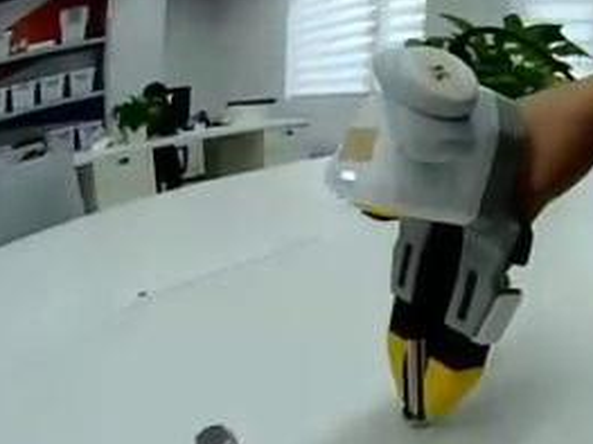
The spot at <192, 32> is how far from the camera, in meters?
5.276 meters

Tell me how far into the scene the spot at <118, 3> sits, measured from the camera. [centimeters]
459.2 centimeters

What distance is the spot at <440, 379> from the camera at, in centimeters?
23.7 centimeters

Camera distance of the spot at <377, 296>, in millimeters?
456 millimeters

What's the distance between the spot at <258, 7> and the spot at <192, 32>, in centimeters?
95.2 centimeters

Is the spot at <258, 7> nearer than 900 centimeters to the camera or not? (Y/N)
Y

